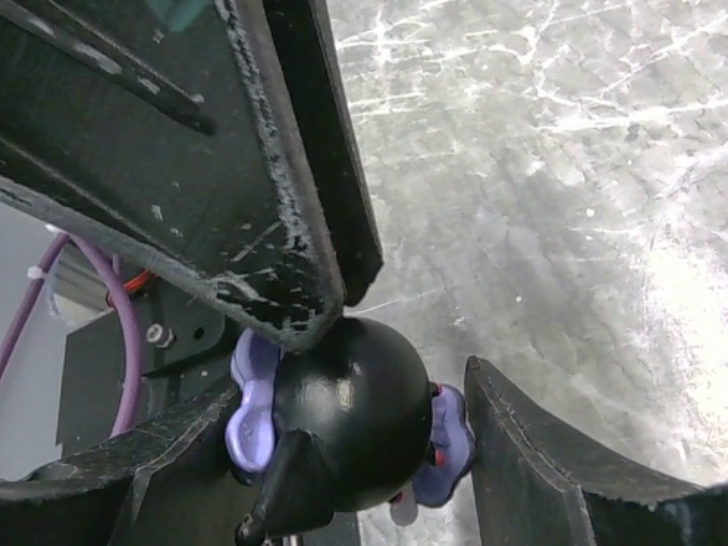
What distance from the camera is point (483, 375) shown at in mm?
123

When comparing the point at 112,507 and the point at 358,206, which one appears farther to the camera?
the point at 358,206

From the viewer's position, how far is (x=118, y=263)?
12.35 inches

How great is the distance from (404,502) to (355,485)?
2.9 centimetres

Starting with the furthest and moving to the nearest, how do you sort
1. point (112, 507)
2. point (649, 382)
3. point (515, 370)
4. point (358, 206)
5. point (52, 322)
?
point (52, 322) > point (515, 370) > point (649, 382) > point (358, 206) > point (112, 507)

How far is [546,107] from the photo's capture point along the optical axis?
257 millimetres

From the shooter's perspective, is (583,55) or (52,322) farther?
(52,322)

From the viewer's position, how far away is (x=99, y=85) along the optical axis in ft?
0.265

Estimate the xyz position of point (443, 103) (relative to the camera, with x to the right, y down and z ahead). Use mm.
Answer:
(40, -84, 288)

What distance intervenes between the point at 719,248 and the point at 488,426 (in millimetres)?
138

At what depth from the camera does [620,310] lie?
0.663 ft

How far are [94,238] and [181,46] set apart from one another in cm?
3.0

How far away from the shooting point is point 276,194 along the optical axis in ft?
0.269

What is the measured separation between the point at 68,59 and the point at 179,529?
68 mm

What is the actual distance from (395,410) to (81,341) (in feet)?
0.907

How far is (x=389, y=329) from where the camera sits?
117 millimetres

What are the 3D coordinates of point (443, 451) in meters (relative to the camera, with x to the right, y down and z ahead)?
(0.017, 0.039, 0.123)

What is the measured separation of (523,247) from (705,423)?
0.092m

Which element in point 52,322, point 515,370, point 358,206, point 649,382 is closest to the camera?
point 358,206

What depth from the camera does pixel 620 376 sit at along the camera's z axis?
0.631ft

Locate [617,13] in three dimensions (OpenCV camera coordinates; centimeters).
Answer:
(11.6, -11.8, 26.2)

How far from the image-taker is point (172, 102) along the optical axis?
0.262 feet

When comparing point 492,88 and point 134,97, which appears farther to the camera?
point 492,88
